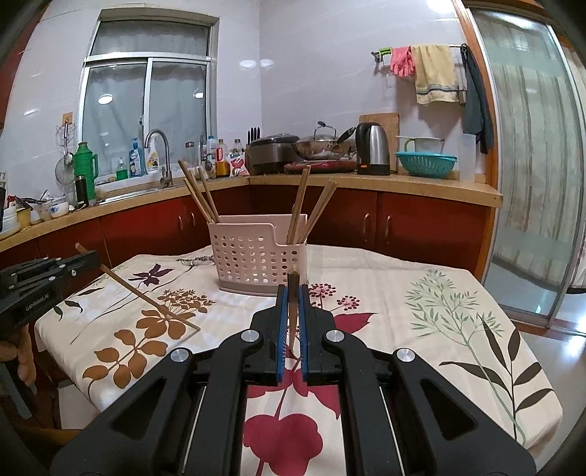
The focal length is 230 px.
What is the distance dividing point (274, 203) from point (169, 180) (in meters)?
0.733

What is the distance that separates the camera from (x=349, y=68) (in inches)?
44.81

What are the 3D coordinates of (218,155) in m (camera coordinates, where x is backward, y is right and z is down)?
(-1.429, -0.516, -0.557)

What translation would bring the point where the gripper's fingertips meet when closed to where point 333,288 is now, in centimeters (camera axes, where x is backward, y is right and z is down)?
(-32.0, 8.0, 7.0)

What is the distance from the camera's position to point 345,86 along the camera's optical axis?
1207 mm

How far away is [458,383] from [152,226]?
1.089 m

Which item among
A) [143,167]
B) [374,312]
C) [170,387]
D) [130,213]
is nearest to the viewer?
[170,387]

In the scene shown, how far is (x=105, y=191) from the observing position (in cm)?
103.8

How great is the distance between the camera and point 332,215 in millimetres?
870

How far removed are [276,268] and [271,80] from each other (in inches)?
72.82

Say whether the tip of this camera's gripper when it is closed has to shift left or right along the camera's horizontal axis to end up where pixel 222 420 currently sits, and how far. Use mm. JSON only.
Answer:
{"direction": "left", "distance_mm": 18}

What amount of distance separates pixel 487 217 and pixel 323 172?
746 mm

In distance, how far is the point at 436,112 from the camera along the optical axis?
895 millimetres

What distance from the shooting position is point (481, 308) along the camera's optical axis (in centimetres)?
30.5

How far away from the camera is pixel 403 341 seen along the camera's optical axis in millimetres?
281

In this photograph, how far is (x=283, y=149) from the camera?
4.081 ft

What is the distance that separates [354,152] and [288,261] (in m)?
1.004

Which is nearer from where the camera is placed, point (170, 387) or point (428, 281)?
point (170, 387)

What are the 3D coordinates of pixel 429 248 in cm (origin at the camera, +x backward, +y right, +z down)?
(-63.9, 44.0, 4.2)

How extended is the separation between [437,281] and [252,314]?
0.399 metres

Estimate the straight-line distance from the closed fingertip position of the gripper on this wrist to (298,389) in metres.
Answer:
0.177

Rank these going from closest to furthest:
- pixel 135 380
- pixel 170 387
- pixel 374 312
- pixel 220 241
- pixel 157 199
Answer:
pixel 170 387
pixel 135 380
pixel 374 312
pixel 220 241
pixel 157 199

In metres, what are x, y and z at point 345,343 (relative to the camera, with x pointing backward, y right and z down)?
(-0.070, 0.018, 0.037)

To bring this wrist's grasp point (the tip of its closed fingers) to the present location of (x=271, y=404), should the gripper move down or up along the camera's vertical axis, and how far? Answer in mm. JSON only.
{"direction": "down", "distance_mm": 156}

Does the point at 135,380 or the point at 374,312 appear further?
the point at 374,312

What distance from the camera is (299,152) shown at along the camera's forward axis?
1156 mm

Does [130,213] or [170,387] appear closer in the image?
[170,387]
